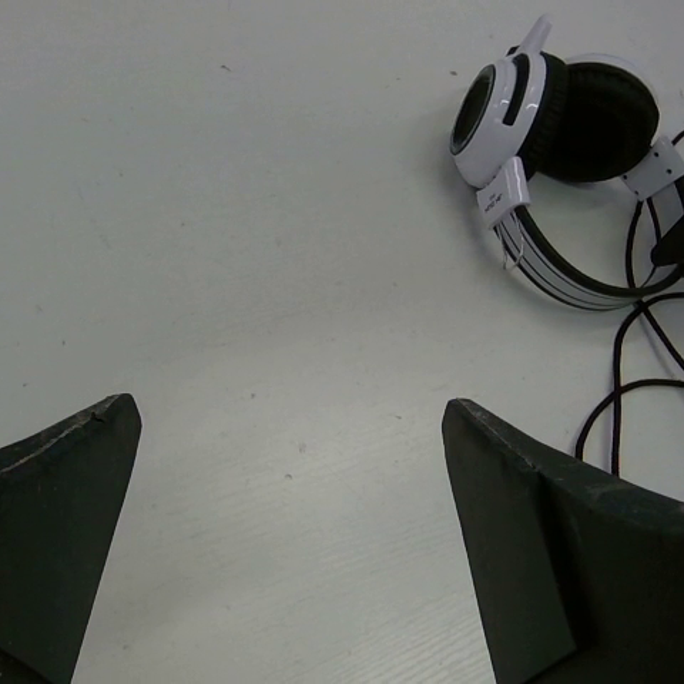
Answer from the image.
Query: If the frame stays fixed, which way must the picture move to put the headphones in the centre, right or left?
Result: Left.
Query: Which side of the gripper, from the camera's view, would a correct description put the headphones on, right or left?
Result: Right.
